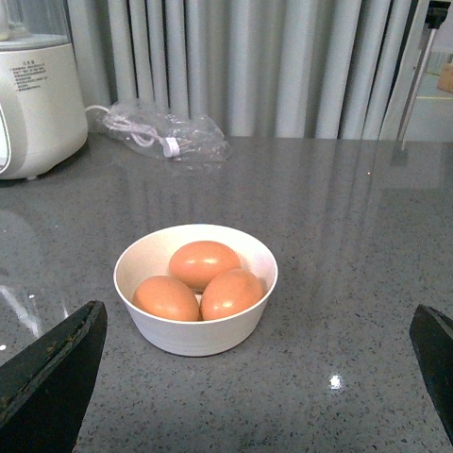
1. Please estimate how far the uppermost egg near (x=199, y=260) lies ahead of the gripper tips along its pointing axis. No need to be exact.
Counting only the direction the gripper points, the uppermost egg near (x=199, y=260) is ahead of the jaw tips by 17 cm.
2. Please estimate how far the white bowl near (x=144, y=260) lies ahead of the gripper tips along its pointing axis. No need to be exact.
Counting only the direction the gripper points, the white bowl near (x=144, y=260) is ahead of the jaw tips by 17 cm.
3. left or right of the jaws: the white bowl near (x=144, y=260)
For alignment with the white bowl near (x=144, y=260), the direction of travel is left.
4. Test item: indicate whether the uppermost egg near (x=199, y=260) is located left or right of the gripper.
From the hand's current position, the uppermost egg near (x=199, y=260) is to the left.
